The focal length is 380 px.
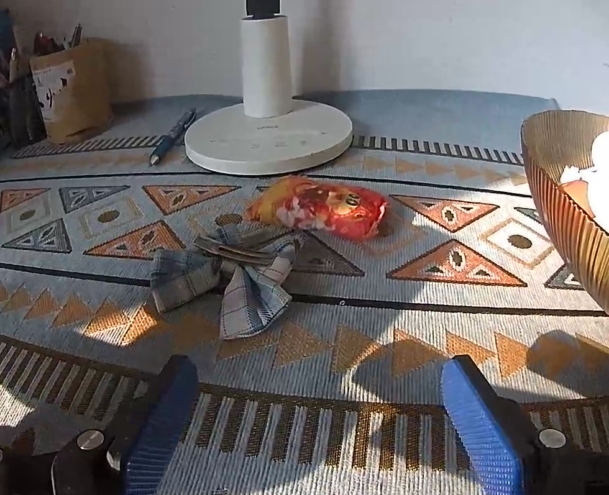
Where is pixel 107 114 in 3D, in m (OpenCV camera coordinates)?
(-0.249, -0.169, 0.417)

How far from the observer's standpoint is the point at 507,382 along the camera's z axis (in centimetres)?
15.3

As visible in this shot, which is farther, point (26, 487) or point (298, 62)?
point (298, 62)

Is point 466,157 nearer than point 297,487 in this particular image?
No

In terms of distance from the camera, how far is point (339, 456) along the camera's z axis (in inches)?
5.26

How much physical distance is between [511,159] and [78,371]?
0.39 meters

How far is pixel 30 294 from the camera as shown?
0.20m

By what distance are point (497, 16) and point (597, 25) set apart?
13.4 centimetres

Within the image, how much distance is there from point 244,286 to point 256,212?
0.210 feet

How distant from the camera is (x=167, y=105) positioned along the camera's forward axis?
1.457ft

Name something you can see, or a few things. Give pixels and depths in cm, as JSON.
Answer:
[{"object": "hair clip", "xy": [229, 272], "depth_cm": 20.4}, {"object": "orange snack packet", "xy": [317, 208], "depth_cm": 23.3}, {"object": "white desk lamp", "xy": [268, 130], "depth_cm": 33.9}, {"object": "blue pen", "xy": [171, 136], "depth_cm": 36.1}, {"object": "patterned mat", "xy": [77, 217], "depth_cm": 27.1}]

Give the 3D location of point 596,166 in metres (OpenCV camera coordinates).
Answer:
(0.174, -0.050, 0.177)

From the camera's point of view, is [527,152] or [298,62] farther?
[298,62]

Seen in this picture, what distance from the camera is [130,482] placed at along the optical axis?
6.0cm

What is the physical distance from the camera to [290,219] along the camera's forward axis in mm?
238

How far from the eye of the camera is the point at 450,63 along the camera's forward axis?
0.37m

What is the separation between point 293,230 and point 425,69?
0.897 feet

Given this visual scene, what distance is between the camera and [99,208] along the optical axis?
279 millimetres
